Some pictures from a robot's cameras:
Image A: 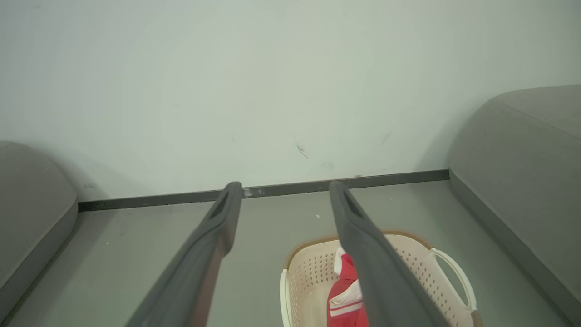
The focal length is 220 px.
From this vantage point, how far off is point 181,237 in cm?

66.3 centimetres

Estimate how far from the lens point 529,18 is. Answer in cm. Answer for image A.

47.7 centimetres

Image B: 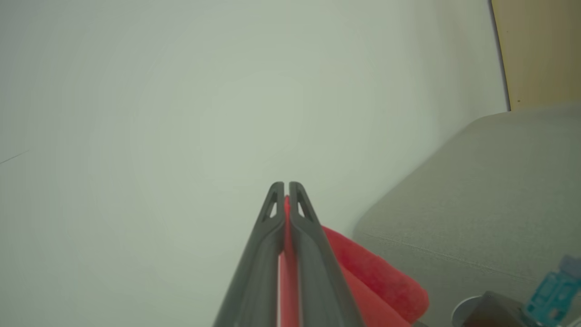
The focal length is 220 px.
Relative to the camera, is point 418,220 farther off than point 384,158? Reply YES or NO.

NO

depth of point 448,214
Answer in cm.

49.9 centimetres

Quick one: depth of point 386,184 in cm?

81.2 centimetres

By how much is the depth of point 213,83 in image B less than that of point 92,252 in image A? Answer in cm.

12.7 centimetres

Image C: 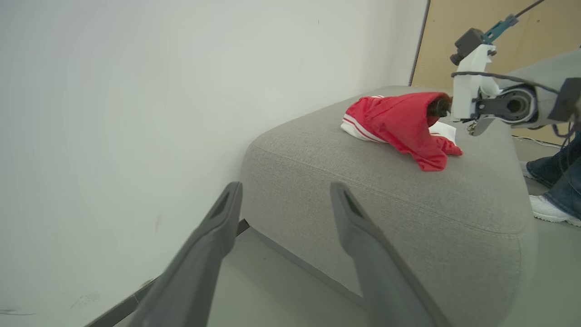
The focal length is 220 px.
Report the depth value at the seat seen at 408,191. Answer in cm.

32.6 centimetres

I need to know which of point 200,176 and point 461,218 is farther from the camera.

point 200,176

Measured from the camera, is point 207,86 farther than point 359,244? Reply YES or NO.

YES

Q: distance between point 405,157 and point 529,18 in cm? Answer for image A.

44.6 centimetres

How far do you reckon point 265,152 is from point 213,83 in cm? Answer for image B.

20.6 centimetres

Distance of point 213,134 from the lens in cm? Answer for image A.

65.3 centimetres

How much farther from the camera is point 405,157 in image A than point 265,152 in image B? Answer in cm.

13.1 centimetres

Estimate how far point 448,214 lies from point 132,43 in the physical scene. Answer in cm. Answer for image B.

76.2 centimetres

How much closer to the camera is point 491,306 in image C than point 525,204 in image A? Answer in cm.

15.0 centimetres

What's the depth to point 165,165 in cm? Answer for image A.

71.3 centimetres

